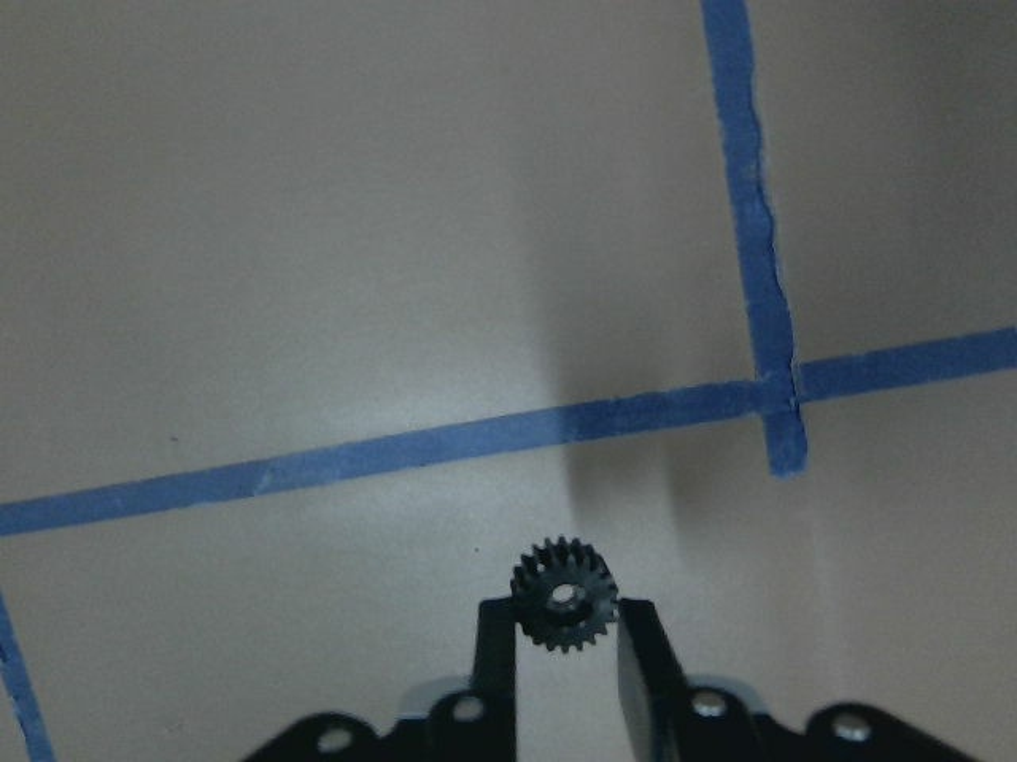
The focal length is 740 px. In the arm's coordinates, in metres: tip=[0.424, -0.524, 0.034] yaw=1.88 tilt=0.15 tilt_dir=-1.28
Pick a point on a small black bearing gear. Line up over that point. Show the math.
Small black bearing gear: pixel (563, 596)
Spot straight below the gripper: (566, 646)
Gap right in the image ≈ -0.001 m
Gap up in the image ≈ 0.007 m
Image right, in the arm's axes = (cos(yaw), sin(yaw)) = (cos(1.88), sin(1.88)) = (-0.304, 0.953)
Image up, in the arm's axes = (-sin(yaw), cos(yaw)) = (-0.953, -0.304)
Move = gap right · image right + gap up · image up = -0.001 · (-0.304, 0.953) + 0.007 · (-0.953, -0.304) = (-0.006, -0.003) m
Goal = tip + move = (0.424, -0.524) + (-0.006, -0.003) = (0.418, -0.527) m
Length of the move = √((-0.006)² + (-0.003)²) = 0.007 m
Lined up before moving (within 0.02 m)? 0.007 < 0.02, so yes
